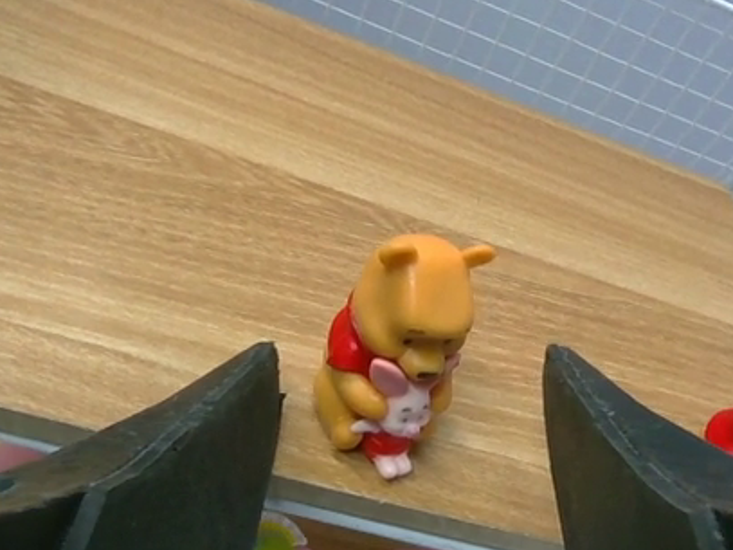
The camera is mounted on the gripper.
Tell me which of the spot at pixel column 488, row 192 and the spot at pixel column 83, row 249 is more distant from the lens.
The spot at pixel column 488, row 192
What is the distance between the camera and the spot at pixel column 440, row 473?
6.2in
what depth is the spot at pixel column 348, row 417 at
5.8in
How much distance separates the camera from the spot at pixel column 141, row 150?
7.7in
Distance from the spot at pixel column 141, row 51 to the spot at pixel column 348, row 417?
5.6in
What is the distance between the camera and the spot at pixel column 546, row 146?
10.8in
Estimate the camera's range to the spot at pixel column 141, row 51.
8.9in
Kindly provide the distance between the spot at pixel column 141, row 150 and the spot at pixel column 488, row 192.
4.4in
